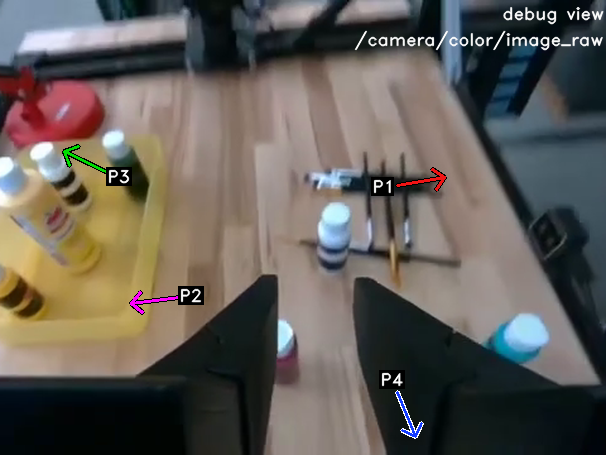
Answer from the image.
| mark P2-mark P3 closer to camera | Mark P2 |
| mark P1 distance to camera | 55.6 cm |
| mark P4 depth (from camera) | 7.0 cm |
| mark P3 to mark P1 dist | 50.5 cm |
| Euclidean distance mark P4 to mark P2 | 37.0 cm |
